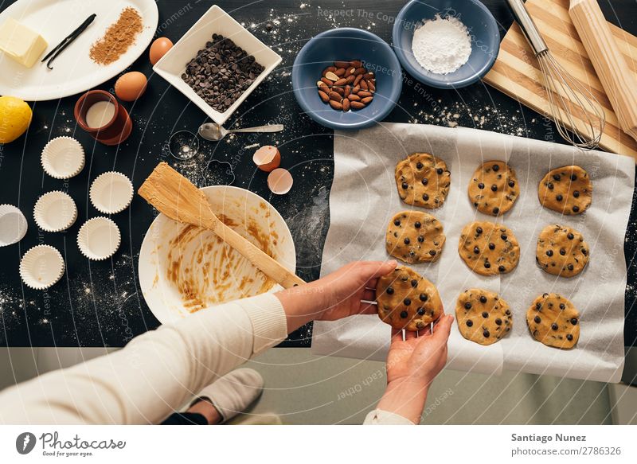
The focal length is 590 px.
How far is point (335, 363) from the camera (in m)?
0.904
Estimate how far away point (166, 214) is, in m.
0.850
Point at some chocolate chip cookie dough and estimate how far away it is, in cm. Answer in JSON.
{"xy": [408, 300], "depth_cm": 87.9}
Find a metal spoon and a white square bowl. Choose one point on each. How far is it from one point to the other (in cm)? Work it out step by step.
Metal spoon: at (222, 132), depth ≈ 90.3 cm
White square bowl: at (199, 41), depth ≈ 88.1 cm
Gap across the image ≈ 13.5 cm
Depth gap = 90.3 − 88.1 = 2.2 cm
Straight-line distance = √(gap across the image² + depth gap²) = √(13.5² + 2.2²) = 13.7 cm
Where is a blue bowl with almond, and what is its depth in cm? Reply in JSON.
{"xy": [346, 79], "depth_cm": 89.6}
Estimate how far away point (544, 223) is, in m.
0.907
